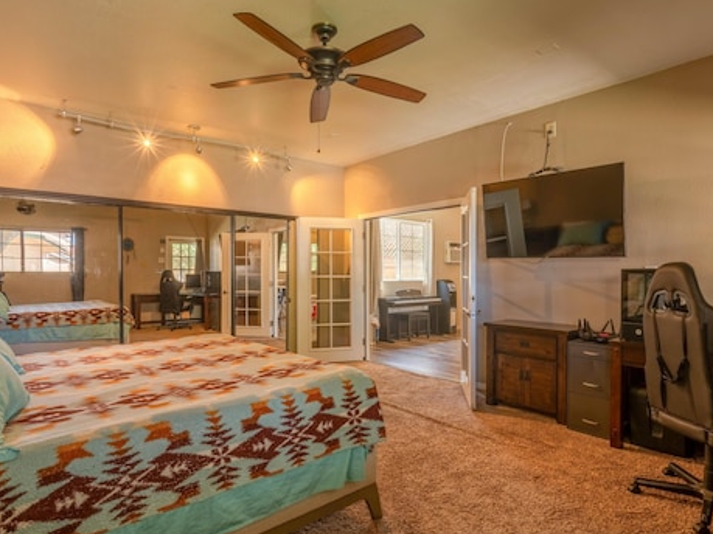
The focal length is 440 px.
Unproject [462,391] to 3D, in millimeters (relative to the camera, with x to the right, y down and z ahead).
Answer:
(1058, 1251, 4333)

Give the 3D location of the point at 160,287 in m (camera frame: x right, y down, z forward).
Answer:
(-2.12, 0.23, 4.84)

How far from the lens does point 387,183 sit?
566cm

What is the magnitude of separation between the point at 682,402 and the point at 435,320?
5941mm

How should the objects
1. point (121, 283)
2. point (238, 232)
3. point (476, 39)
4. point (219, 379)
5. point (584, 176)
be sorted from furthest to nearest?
point (238, 232) > point (121, 283) > point (584, 176) > point (476, 39) > point (219, 379)

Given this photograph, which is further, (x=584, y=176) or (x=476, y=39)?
(x=584, y=176)

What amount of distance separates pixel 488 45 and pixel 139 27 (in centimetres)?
221

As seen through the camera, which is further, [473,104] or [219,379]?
[473,104]

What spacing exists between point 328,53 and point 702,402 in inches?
105

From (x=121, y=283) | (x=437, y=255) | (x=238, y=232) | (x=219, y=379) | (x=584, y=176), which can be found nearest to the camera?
(x=219, y=379)

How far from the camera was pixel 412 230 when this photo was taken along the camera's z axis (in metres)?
8.78

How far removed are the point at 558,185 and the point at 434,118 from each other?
142 cm

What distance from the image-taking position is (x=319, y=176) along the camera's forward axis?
240 inches

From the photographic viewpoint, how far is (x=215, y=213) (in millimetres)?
5177

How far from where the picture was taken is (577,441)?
10.1 ft

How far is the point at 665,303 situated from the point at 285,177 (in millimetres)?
4540

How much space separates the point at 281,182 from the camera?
5.72 metres

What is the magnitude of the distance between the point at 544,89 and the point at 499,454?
2904mm

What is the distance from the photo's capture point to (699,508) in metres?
2.20

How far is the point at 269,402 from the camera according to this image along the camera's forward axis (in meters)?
1.84

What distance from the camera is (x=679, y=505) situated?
2222mm

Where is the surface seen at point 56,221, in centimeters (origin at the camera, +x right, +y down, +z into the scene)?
(-281, -43, 423)

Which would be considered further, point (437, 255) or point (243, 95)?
point (437, 255)
